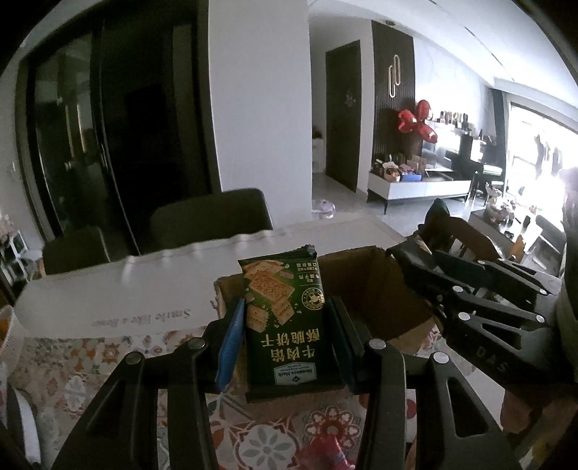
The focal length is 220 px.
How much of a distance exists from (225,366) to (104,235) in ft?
5.913

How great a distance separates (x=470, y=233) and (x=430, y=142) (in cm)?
219.9

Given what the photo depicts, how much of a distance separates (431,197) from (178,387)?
10.279 ft

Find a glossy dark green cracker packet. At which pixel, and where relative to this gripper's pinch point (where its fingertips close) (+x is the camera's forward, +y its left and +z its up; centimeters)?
(285, 322), offset (-2.2, 0.0, -0.4)

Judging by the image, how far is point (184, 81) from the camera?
0.965 m

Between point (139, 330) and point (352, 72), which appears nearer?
point (139, 330)

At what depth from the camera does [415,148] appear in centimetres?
220.5

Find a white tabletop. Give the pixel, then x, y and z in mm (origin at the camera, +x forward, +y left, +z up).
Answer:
[126,289], at (446, 401, -110)

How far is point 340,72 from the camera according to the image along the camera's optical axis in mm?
2342

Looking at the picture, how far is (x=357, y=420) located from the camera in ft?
0.739

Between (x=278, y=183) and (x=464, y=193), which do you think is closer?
(x=278, y=183)

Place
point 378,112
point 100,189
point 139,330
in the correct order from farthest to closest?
point 378,112, point 100,189, point 139,330

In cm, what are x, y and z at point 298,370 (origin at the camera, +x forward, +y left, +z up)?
(9.5, -0.6, -6.0)

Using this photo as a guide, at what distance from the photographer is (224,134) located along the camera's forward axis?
3.657ft

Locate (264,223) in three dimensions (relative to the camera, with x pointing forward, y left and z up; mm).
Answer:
(672, 67, 66)

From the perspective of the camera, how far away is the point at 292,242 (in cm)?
59.7

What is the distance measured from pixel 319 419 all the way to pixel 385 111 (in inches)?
107.89

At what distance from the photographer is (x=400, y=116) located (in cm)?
200.6

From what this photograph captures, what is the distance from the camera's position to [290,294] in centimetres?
11.8
